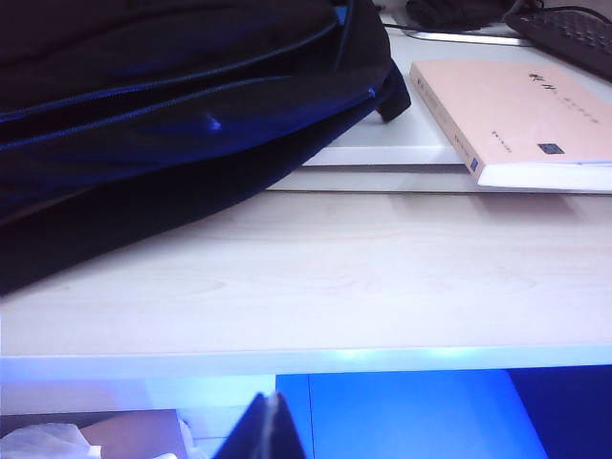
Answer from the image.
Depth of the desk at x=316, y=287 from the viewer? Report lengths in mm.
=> 304
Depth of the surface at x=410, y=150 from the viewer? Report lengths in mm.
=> 360
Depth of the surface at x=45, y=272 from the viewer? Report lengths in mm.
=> 284
